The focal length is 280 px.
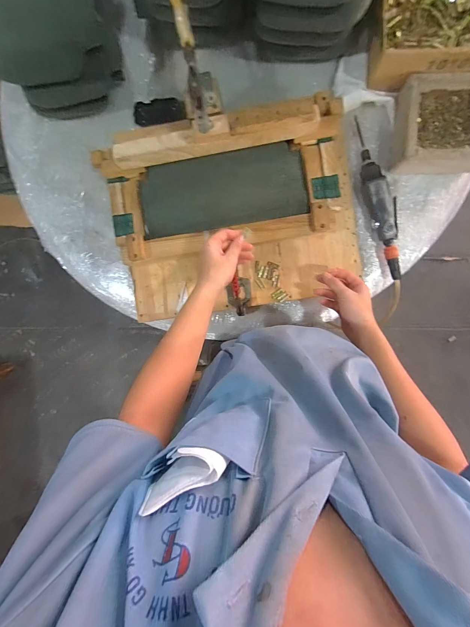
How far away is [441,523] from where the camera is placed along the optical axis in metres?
0.18

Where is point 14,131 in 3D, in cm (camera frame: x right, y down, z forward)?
(-56.3, -46.6, 72.1)

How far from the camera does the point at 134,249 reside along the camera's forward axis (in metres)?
0.62

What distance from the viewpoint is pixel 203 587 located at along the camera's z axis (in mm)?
139

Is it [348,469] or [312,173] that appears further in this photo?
[312,173]

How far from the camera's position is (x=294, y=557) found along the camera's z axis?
0.15 m

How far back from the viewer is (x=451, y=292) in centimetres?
132.0

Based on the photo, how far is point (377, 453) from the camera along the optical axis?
23.4 centimetres

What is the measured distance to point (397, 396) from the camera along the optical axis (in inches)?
17.33

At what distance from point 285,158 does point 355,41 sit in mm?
300

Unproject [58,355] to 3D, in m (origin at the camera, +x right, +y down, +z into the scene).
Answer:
(-1.001, 0.235, 1.632)

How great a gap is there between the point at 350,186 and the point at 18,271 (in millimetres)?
1766

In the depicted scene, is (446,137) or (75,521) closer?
(75,521)

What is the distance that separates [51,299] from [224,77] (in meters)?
1.54

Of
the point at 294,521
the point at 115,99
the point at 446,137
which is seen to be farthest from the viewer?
the point at 115,99

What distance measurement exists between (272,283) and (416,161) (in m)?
0.38

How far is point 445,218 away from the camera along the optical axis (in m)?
0.62

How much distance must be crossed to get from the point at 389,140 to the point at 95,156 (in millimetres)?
655

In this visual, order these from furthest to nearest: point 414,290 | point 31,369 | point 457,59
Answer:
point 31,369 > point 414,290 > point 457,59

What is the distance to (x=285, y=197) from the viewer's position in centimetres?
60.9

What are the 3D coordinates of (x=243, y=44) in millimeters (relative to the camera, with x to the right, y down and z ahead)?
(19, -601, 612)

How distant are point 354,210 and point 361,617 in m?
0.67
